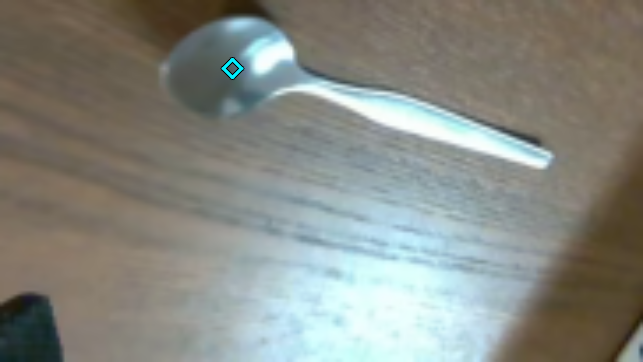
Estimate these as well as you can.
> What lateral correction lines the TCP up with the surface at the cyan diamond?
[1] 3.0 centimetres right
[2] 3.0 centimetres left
[2]
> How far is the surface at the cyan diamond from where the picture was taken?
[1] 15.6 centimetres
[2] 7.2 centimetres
[1]
